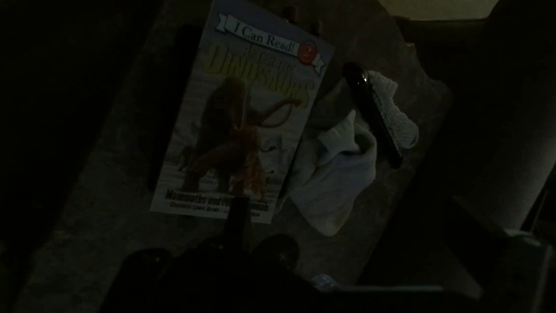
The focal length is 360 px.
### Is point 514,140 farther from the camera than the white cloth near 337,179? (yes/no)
yes

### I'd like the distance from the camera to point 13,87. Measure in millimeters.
749

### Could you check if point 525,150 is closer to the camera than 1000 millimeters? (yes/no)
yes

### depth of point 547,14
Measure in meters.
0.635

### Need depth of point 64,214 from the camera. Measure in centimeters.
36.8

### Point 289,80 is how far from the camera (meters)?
0.398

